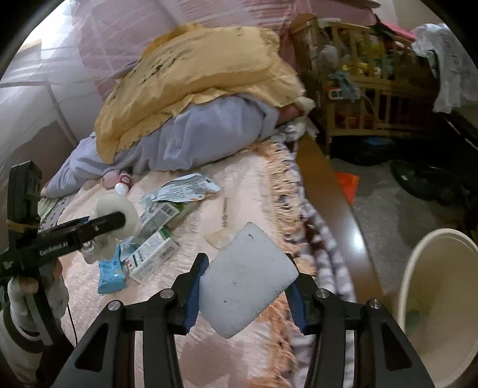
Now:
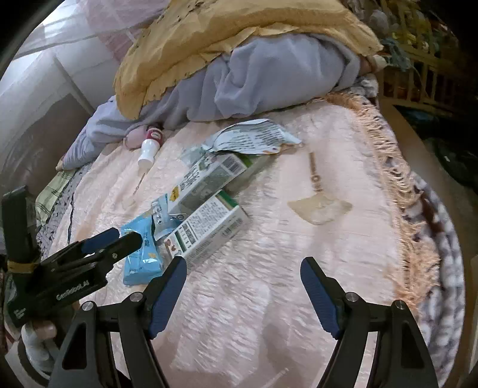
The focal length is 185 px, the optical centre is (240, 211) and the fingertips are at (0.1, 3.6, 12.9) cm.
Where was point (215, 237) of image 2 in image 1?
[155, 258]
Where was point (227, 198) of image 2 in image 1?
[165, 232]
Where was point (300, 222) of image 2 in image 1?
[209, 248]
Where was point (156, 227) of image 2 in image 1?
[121, 252]
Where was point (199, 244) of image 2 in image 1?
[145, 262]
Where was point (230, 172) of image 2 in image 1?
[167, 215]
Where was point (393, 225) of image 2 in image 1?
[274, 247]
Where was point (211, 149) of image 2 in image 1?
[154, 199]
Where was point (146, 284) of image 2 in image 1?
[114, 292]
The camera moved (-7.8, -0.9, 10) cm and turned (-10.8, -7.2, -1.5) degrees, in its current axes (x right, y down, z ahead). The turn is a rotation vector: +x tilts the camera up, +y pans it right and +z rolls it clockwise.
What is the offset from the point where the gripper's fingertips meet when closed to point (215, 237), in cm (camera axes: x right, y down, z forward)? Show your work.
Same point in image 1: (155, 258)
Lens distortion: too large to triangulate
Depth ≈ 20.4 cm
Right of the camera = (x - centre x) * depth / focal length = (215 - 240) * 20.4 / 185 = -2.8 cm
Down from the camera = (y - centre y) * depth / focal length = (237 - 211) * 20.4 / 185 = 2.9 cm
From the fingertips = (right, down, depth) - fingertips = (-2.8, 2.9, 20.4) - (0.1, 3.6, 12.9) = (-2.9, -0.7, 7.5) cm
Would the fingertips close on that exact spot? no
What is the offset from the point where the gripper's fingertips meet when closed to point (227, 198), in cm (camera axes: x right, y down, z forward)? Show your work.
Same point in image 1: (165, 232)
Lens distortion: too large to triangulate
Depth ≈ 21.9 cm
Right of the camera = (x - centre x) * depth / focal length = (227 - 240) * 21.9 / 185 = -1.5 cm
Down from the camera = (y - centre y) * depth / focal length = (198 - 211) * 21.9 / 185 = -1.5 cm
From the fingertips = (right, down, depth) - fingertips = (-1.5, -1.5, 21.9) - (0.1, 3.6, 12.9) = (-1.6, -5.1, 9.0) cm
Would the fingertips close on that exact spot? no
